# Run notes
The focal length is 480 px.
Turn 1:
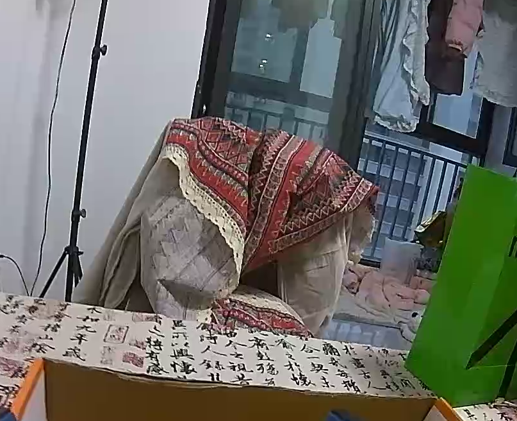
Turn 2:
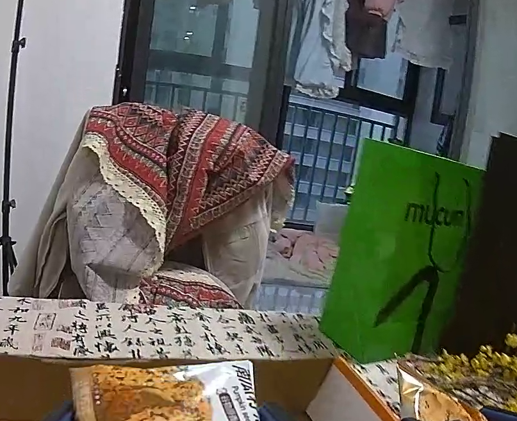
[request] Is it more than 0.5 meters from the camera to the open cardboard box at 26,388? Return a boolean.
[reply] false
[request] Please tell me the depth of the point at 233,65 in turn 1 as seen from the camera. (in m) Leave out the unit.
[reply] 1.96
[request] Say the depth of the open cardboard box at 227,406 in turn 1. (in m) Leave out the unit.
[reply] 0.33
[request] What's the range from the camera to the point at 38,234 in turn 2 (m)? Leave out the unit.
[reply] 1.15
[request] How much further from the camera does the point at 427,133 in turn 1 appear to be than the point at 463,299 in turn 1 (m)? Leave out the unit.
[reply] 3.23
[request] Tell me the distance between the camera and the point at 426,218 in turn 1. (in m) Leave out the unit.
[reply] 3.88
